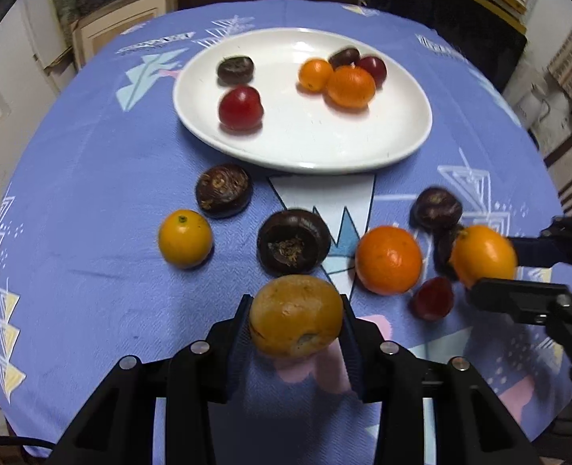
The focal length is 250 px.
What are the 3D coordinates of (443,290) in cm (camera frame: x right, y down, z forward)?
(10.3, 3.7, 13.3)

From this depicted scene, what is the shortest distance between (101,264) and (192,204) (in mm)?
92

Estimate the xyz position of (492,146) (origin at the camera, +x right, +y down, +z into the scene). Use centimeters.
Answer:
(27.6, -12.0, 22.7)

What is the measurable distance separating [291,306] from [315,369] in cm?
7.4

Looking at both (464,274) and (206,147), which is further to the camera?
(206,147)

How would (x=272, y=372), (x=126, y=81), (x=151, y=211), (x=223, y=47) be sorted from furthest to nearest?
(x=126, y=81)
(x=223, y=47)
(x=151, y=211)
(x=272, y=372)

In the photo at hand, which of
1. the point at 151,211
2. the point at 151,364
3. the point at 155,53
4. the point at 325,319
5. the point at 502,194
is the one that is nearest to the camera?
the point at 151,364

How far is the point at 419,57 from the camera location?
0.30 m

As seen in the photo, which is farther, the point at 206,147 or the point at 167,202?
the point at 206,147

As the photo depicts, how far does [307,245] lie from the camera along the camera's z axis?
0.461ft

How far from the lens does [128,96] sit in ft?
0.78

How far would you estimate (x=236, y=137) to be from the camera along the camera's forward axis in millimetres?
192

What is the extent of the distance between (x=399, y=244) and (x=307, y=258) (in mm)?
55

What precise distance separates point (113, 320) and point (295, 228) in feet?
0.48

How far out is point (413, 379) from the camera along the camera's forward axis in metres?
0.06

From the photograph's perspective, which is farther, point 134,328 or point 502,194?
point 502,194

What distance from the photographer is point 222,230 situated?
170 mm

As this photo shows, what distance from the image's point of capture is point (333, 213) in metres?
0.18

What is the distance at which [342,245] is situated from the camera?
0.17 m

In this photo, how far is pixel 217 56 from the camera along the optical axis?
22.5cm

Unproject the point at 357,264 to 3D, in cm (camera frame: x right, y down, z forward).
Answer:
(4.4, 1.9, 14.5)

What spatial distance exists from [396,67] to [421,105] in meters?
0.07
